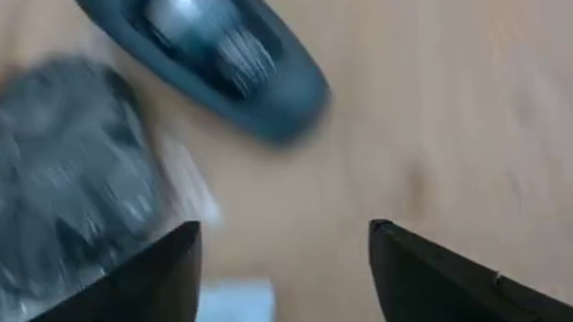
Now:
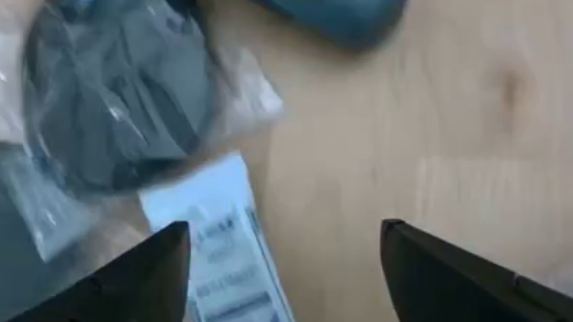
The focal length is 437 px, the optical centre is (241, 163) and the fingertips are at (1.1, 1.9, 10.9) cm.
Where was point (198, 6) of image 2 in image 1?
[139, 108]
